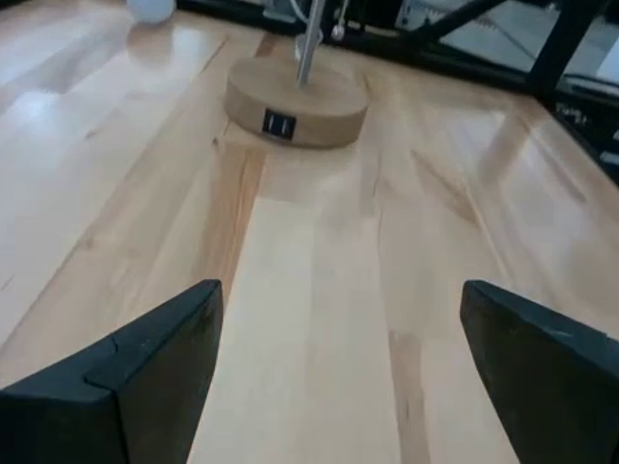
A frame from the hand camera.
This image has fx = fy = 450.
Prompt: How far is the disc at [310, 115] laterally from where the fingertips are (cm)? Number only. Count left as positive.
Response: 0.6

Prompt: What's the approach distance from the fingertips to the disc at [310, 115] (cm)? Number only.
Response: 29.9

